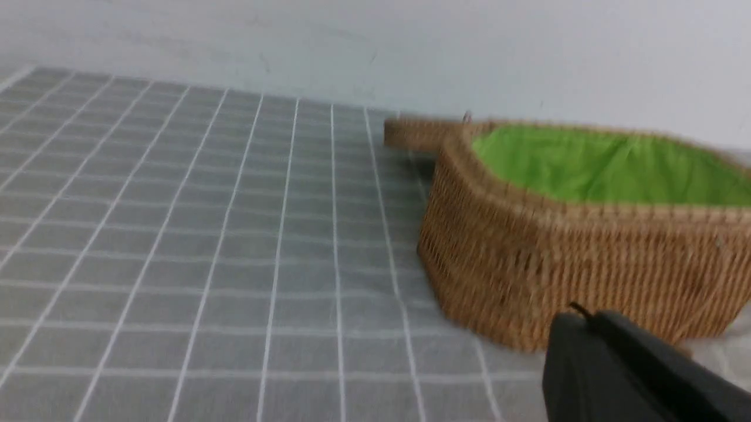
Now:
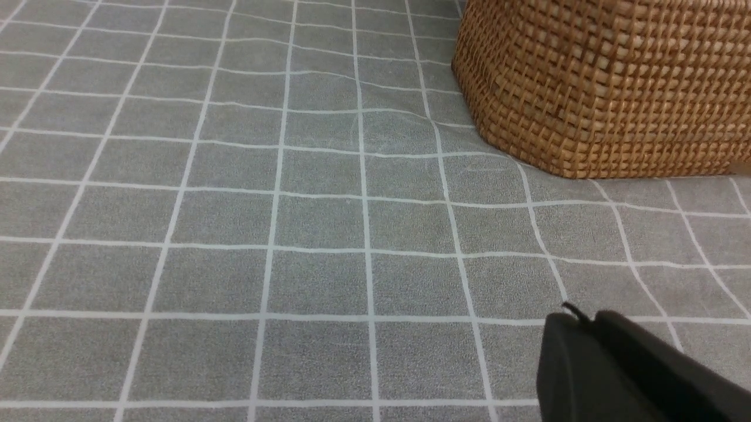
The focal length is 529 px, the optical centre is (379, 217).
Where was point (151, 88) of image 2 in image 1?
[158, 281]
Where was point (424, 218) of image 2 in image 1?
[393, 398]
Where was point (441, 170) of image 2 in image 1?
[408, 348]
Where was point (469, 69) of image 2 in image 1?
[430, 258]
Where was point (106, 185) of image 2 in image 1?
[117, 375]
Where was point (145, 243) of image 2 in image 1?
out of view
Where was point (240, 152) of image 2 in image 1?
[234, 339]
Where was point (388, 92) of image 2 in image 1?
[363, 277]
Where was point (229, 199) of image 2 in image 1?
[223, 385]
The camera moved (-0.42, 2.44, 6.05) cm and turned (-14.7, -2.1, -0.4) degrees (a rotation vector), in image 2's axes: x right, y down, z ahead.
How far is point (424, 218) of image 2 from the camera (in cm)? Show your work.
In image 1: (393, 398)
Lens distortion: small
Corrected for the turn = (393, 398) rotated by (14.7, 2.1, 0.4) degrees = (411, 256)
Parallax in y = 256 - 218 = 38 px
Pixels from centre = 256 - 217 = 39 px
Depth = (focal length * move down - pixels from centre * move ahead) / parallax = (529 * 2.44 - 39 * 6.05) / 38 = (1290.76 - 235.95) / 38 = 1054.81 / 38 = 27.8 cm
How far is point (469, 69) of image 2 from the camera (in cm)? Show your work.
In image 1: (430, 258)
Lens distortion: small
Corrected for the turn = (430, 258) rotated by (14.7, 2.1, 0.4) degrees = (451, 121)
Parallax in y = 121 - 69 = 52 px
Pixels from centre = 121 - 217 = -96 px
Depth = (focal length * move down - pixels from centre * move ahead) / parallax = (529 * 2.44 - (-96) * 6.05) / 52 = (1290.76 - (-580.8)) / 52 = 1871.56 / 52 = 36.0 cm
